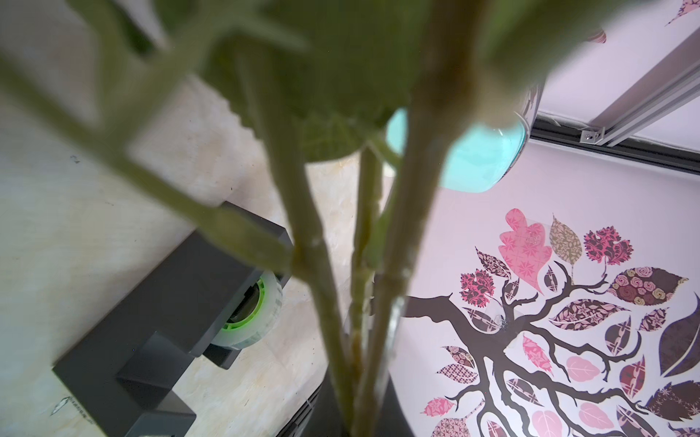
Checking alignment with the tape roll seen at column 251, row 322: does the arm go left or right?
Left
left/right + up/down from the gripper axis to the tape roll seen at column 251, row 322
5.8 centimetres left / 3.1 centimetres down
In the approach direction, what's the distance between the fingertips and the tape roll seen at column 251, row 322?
3.7 centimetres
